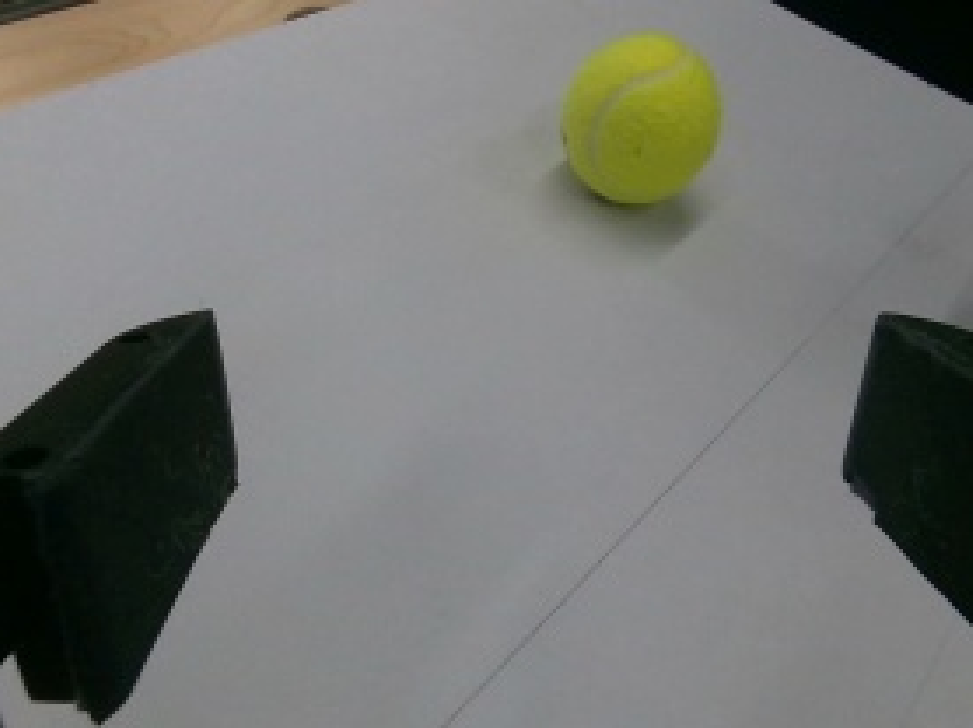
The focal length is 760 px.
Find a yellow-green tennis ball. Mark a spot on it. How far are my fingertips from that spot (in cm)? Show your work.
Where the fingertips would meet: pixel (527, 387), depth ≈ 10.8 cm
Yellow-green tennis ball: pixel (638, 117), depth ≈ 29.3 cm
Ahead = object depth - fingertip depth = 29.3 - 10.8 = 18.5 cm
Right of the fingertips ≈ 5.1 cm
Down from the fingertips ≈ -11.3 cm
Distance = sqrt(ahead^2 + right^2 + down^2) = sqrt(18.5^2 + 5.1^2 + (-11.3)^2) = 22.3 cm
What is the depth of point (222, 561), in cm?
20.9
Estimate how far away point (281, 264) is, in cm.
28.3
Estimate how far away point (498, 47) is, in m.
0.410
